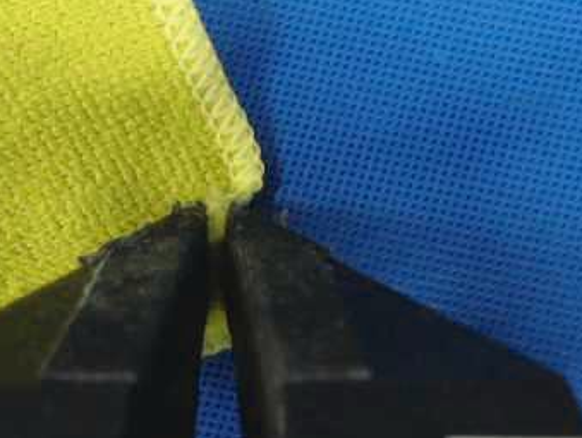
Does the gap between the lens and the spot at pixel x=472, y=164 exceed 30 centimetres? no
Tell me the distance from the viewpoint to the spot at pixel x=45, y=134. Roughly is fine. Write numbers in words. sixteen centimetres
How far away from the viewer does the spot at pixel x=344, y=217 sit? Roughly is fine. Write numbers in words. sixteen centimetres
Give the 3D distance separating the spot at pixel x=212, y=165 and the spot at pixel x=539, y=289. Roughly is fine. Write numbers in words. five centimetres
